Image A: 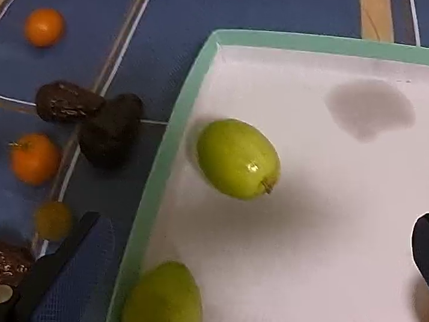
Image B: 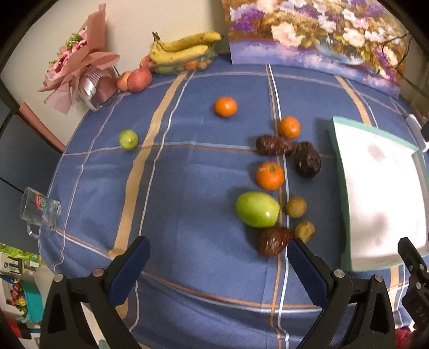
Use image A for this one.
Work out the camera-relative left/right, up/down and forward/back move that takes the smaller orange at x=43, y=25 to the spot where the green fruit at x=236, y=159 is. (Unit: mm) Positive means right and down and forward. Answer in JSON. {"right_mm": 186, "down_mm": 102, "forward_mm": -104}
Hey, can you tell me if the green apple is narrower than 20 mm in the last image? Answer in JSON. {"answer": false}
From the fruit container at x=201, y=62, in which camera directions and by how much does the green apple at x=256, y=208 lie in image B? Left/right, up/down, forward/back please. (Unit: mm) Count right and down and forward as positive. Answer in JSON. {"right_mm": 82, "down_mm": 354, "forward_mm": -173}
